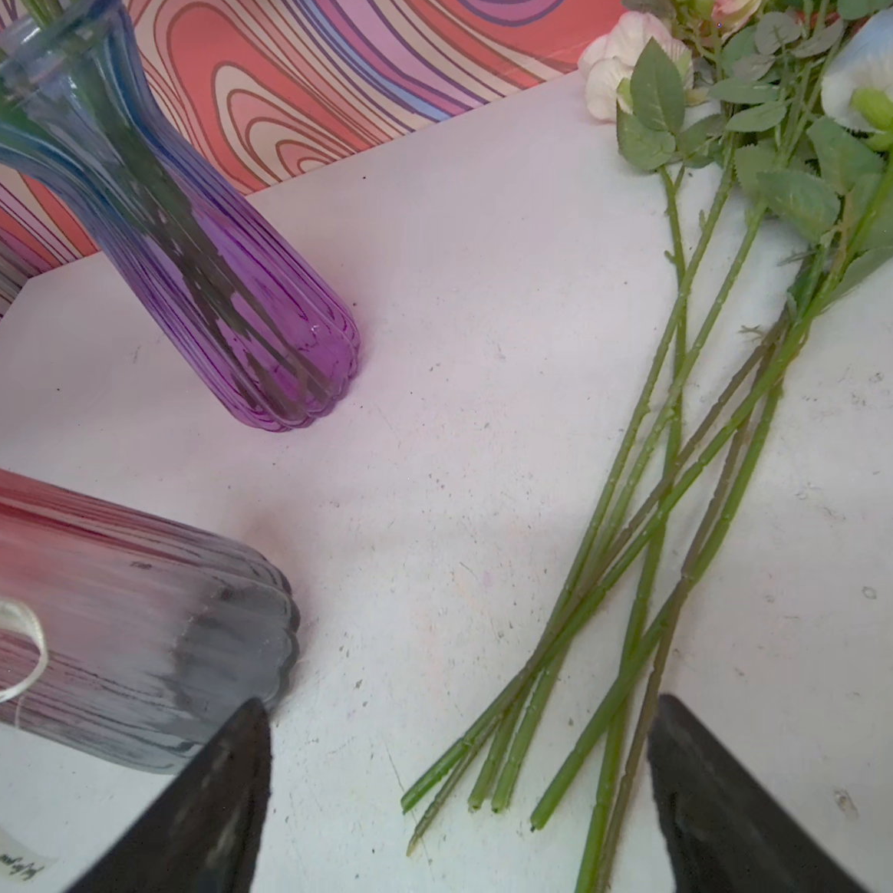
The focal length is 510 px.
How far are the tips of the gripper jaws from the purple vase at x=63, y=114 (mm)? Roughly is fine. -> 254 mm
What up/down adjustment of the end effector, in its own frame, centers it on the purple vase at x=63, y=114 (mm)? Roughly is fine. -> Up 101 mm
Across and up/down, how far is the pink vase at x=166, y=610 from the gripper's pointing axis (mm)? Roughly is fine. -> Left 111 mm / down 64 mm
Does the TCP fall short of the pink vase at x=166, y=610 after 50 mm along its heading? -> Yes
